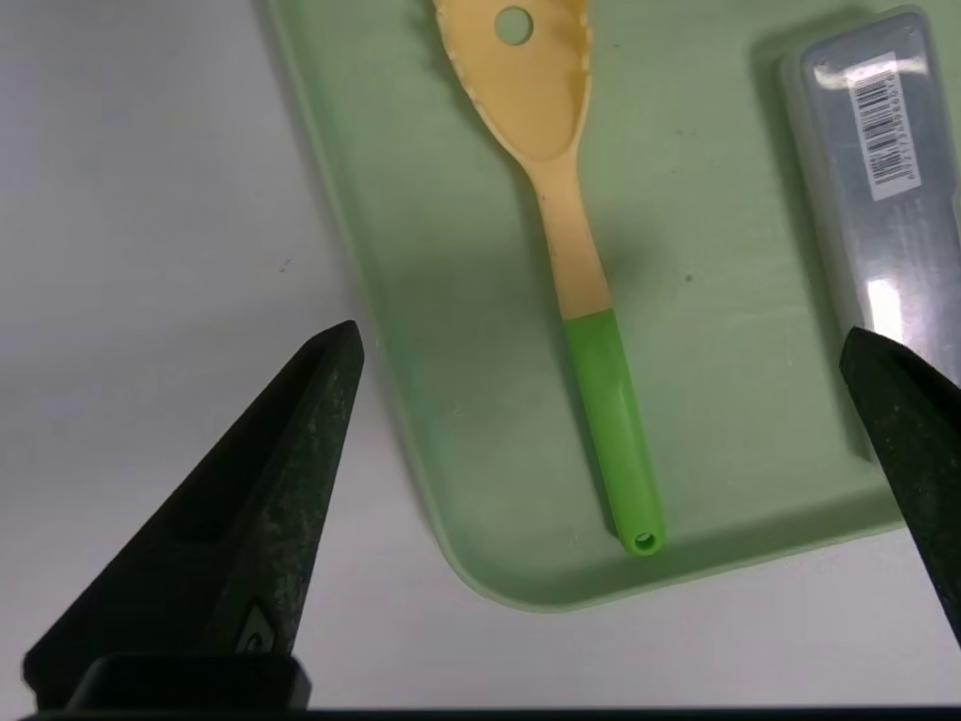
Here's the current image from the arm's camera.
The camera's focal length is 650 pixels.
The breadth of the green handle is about 0.6 inches.
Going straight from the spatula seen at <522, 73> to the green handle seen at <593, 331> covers 2.7 inches.
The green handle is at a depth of 6.8 inches.
